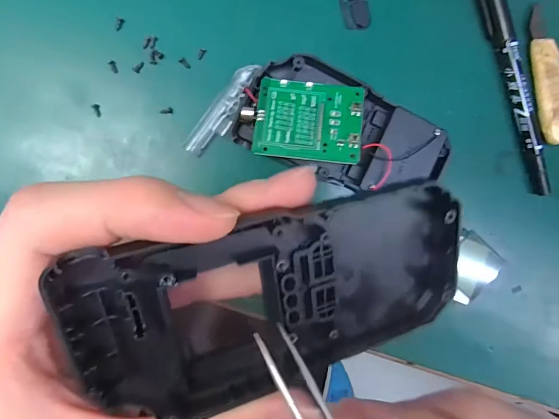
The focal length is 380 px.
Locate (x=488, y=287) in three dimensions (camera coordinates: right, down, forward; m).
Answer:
(0.128, 0.048, 0.232)

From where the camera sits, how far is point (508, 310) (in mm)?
236

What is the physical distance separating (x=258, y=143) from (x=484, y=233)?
0.149 m

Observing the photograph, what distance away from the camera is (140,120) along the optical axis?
20.7 cm

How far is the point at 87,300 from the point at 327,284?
0.225ft

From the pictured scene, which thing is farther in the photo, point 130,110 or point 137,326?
point 130,110

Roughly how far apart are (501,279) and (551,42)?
0.474 feet

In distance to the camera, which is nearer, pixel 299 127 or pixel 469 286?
pixel 299 127

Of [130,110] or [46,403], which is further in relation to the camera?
[130,110]

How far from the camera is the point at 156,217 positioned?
0.287 feet

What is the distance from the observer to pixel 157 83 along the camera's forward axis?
20.7 centimetres

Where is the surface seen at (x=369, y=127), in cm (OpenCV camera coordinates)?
(5.2, -4.7, 21.7)

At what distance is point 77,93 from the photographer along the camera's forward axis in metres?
0.203

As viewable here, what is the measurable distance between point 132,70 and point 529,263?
0.856ft

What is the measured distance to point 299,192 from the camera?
10.9cm

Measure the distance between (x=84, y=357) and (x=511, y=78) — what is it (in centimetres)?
24.7

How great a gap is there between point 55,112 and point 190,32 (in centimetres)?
8.3

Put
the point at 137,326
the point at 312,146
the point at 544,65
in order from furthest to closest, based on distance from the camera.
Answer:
1. the point at 544,65
2. the point at 312,146
3. the point at 137,326

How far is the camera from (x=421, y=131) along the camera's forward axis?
0.209 meters

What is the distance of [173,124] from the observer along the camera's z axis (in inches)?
8.21

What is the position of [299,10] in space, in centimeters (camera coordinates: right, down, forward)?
(1.2, -11.4, 21.3)

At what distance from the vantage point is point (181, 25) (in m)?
0.205

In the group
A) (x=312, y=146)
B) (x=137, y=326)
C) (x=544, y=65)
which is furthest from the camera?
(x=544, y=65)
